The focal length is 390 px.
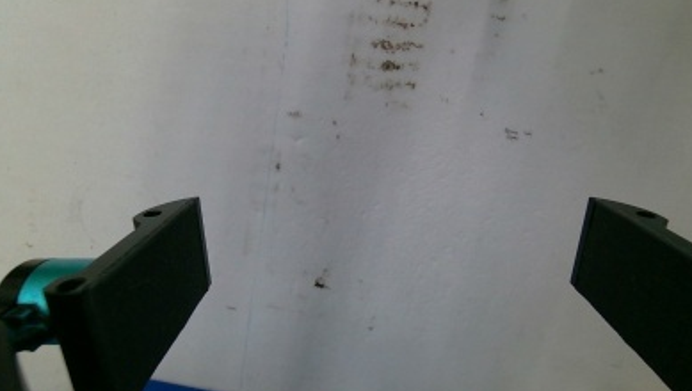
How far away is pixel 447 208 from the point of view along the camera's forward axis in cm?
23.0

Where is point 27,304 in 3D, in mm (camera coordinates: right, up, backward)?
(-58, -20, -70)

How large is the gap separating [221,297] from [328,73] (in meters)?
0.15

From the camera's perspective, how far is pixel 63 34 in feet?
0.73

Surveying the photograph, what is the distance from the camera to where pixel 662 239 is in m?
0.07

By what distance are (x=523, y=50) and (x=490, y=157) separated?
6.2 centimetres

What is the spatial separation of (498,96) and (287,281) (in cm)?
16.7

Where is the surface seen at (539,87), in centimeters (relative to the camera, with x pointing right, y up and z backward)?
(11.2, 6.2, -21.9)

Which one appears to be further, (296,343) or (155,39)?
(296,343)

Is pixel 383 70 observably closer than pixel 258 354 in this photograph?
Yes

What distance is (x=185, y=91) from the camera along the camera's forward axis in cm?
22.5

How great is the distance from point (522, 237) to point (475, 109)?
3.24 inches

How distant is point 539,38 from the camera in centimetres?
21.6

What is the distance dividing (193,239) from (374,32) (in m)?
0.17

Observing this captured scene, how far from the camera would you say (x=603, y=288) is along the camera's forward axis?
0.09 meters

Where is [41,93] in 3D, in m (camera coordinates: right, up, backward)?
(-0.175, 0.059, -0.227)

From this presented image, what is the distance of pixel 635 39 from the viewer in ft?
0.70

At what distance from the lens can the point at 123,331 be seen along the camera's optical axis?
0.07 meters

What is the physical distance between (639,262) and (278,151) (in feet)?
0.61

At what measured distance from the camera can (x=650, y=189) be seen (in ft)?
0.74
